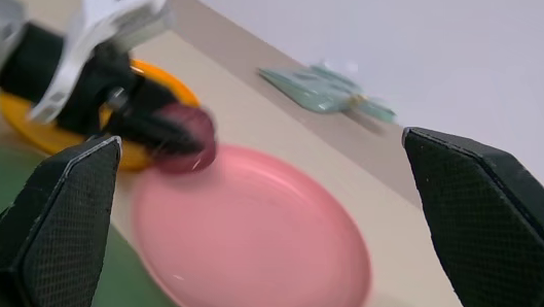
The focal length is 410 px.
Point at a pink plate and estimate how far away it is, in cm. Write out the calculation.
Position in the image: (275, 259)
Edge pixels: (136, 188), (363, 302)
Size in the image = sqrt((363 - 136)^2 + (302 - 188)^2) = 254 px
Physical size: about 18.3 cm
Distance from the camera = focal length * physical size / size in the image = 410 * 18.3 / 254 = 29.5 cm
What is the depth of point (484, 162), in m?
0.073
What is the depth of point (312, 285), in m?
0.303
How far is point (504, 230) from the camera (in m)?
0.066
